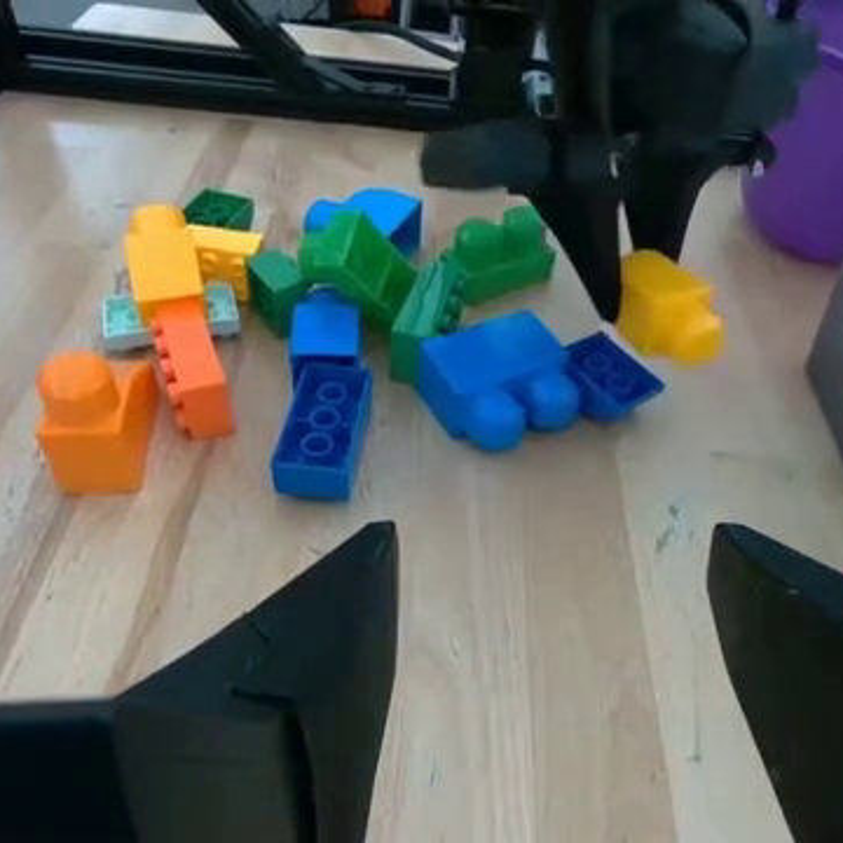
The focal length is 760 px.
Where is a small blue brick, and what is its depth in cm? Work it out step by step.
Pixel: (326, 317)
Opposite edges: (291, 334), (359, 334)
Apparent size = 359 - 291 = 68 px
True size ≈ 3.1 cm
Depth = focal length · true size / apparent size = 760 · 3.1 / 68 = 34.6 cm
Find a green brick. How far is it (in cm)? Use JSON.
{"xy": [434, 305], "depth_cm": 37.2}
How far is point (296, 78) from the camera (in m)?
0.537
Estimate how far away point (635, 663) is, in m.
0.286
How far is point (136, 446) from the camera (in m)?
0.314
